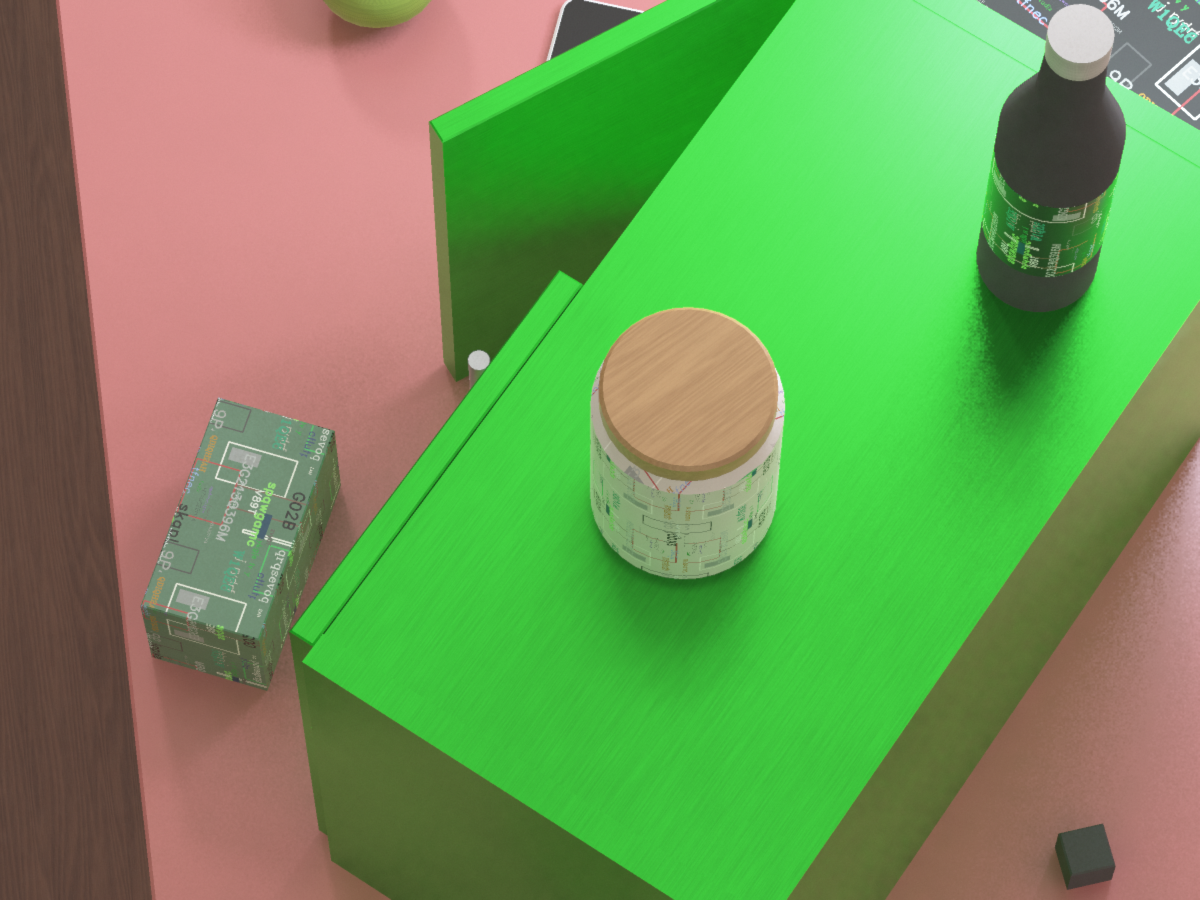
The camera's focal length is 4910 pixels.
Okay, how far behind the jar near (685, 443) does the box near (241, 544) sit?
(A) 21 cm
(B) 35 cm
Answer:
B
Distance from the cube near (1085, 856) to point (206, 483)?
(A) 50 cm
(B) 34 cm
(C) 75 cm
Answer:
A
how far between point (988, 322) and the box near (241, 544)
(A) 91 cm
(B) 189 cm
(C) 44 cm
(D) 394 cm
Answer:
C
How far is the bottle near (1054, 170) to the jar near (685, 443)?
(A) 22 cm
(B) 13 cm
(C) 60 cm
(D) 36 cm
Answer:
A
